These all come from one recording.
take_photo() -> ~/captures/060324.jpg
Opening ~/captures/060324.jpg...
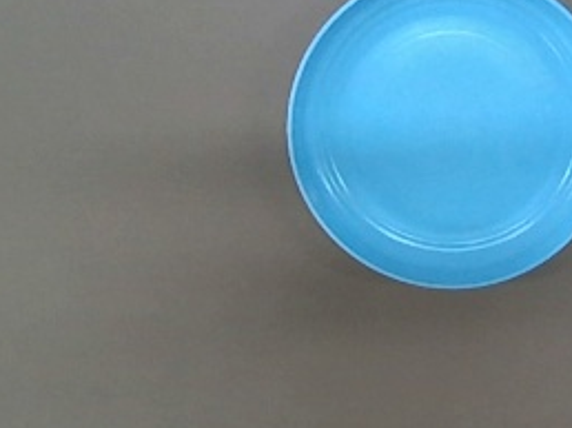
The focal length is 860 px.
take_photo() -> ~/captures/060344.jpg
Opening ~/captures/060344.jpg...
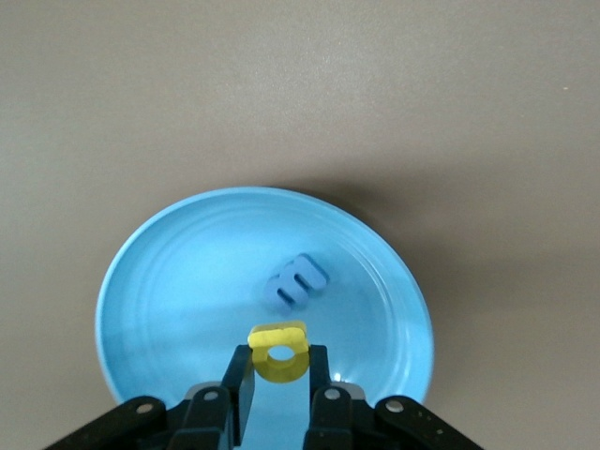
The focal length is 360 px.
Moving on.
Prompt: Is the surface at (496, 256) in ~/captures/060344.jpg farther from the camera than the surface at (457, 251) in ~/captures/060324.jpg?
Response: No

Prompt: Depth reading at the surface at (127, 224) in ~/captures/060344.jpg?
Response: ~22.5 cm

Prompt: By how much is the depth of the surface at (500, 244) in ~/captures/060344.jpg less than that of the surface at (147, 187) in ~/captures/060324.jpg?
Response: 35.9 cm

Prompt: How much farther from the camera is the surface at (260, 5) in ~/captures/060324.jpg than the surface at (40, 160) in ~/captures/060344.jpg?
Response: 30.6 cm

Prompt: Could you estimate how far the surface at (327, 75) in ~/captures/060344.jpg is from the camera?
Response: ~19.5 cm

